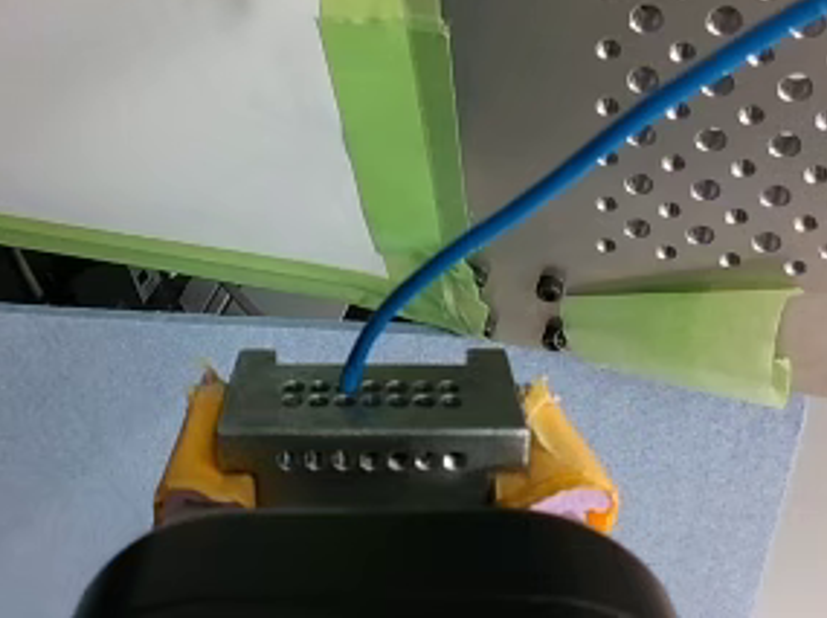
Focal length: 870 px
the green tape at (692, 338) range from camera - 32.3 centimeters
